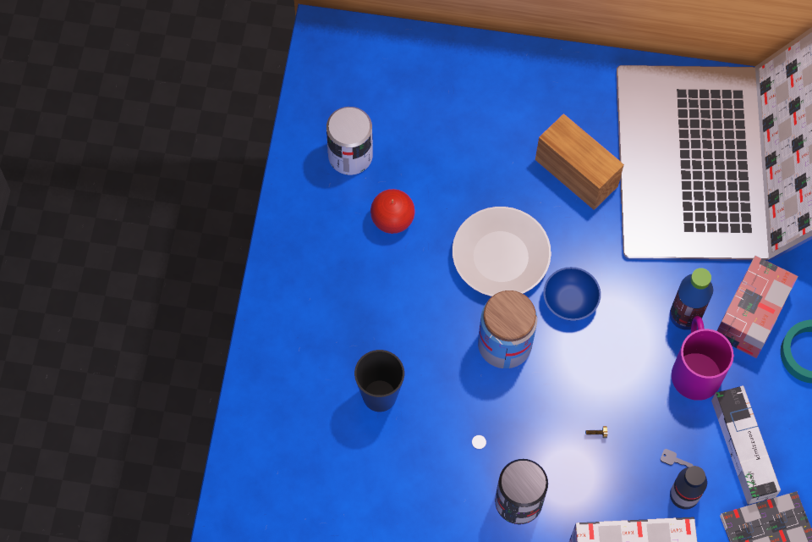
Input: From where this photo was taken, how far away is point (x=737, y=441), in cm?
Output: approx. 279 cm
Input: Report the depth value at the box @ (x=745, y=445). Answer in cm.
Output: approx. 279 cm
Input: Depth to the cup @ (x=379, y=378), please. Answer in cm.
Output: approx. 286 cm
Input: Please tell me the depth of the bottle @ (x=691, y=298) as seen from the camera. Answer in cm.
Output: approx. 280 cm
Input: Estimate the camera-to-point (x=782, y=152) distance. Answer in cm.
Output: approx. 296 cm
